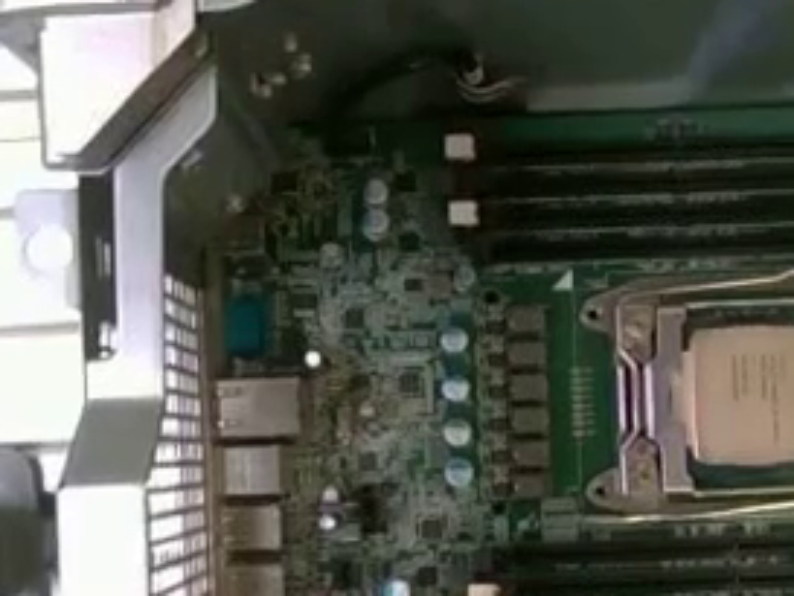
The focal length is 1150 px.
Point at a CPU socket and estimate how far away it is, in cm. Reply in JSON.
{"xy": [751, 373], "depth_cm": 35.3}
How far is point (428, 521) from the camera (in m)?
0.360
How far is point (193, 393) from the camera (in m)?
0.316
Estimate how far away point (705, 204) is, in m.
0.359
